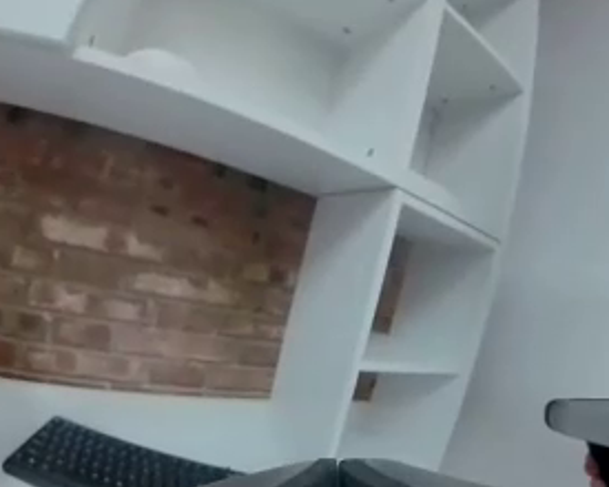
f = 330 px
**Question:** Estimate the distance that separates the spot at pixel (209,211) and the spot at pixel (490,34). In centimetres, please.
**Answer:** About 78.8 cm.

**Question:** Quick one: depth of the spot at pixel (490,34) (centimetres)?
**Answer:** Looks like 71.3 cm.

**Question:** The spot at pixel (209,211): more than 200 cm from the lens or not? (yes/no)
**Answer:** No

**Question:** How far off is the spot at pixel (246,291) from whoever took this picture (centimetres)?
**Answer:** I'd estimate 69.1 cm.

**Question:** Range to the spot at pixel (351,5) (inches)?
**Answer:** The spot at pixel (351,5) sits about 21.5 in away.

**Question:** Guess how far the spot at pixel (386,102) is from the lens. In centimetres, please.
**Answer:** Estimated at 51.0 cm.

